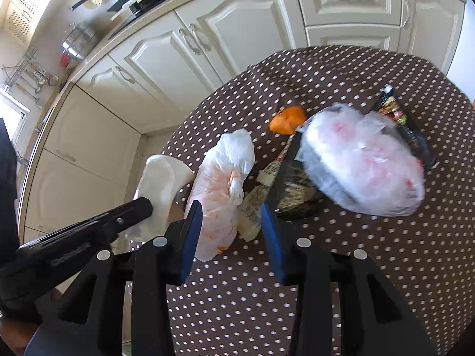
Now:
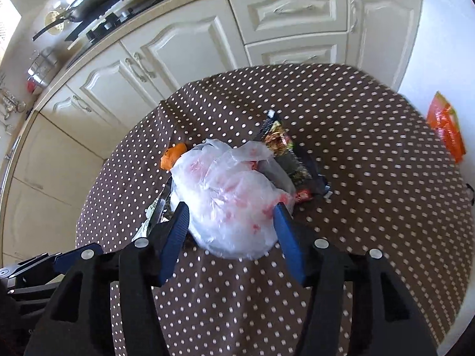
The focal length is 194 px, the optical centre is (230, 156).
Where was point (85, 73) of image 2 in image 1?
[131, 43]
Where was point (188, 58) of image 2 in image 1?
[247, 34]
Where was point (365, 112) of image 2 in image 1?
[443, 103]
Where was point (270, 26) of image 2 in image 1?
[331, 11]
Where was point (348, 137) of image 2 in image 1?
[436, 121]
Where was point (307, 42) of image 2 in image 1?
[364, 31]
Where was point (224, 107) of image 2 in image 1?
[334, 77]
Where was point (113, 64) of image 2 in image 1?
[164, 34]
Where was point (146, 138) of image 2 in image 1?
[241, 100]
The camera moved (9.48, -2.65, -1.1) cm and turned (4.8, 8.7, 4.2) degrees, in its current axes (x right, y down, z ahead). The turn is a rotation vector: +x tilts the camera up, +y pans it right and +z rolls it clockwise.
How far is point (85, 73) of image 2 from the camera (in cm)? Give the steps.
Match in image 1: (131, 43)
Lens distortion: too large to triangulate
Depth ~ 61.2 cm
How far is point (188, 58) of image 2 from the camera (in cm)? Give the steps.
Match in image 1: (247, 34)
Lens distortion: too large to triangulate
Depth ~ 65.0 cm
